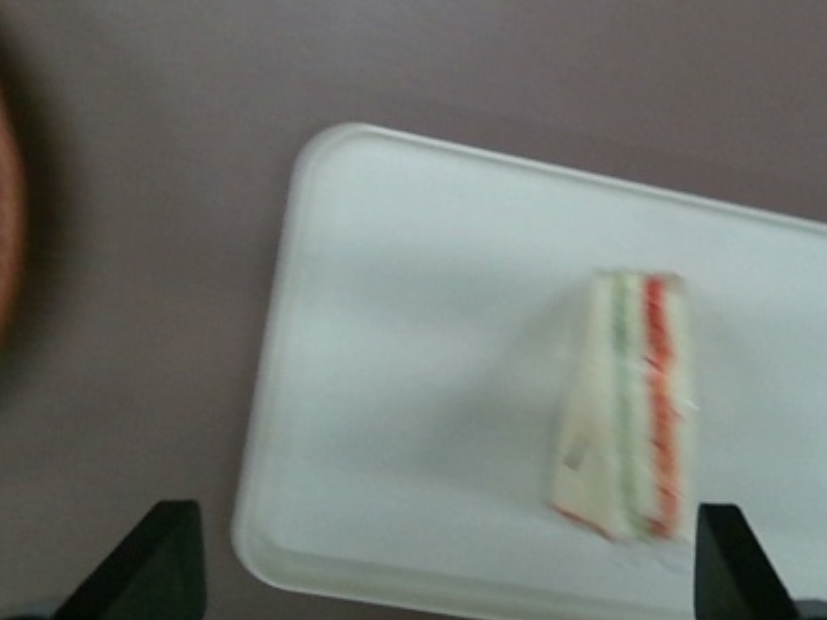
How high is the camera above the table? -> It's 17.8 inches up.
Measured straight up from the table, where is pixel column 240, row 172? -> Its height is 0.0 inches.
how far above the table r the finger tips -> I'd estimate 11.8 inches.
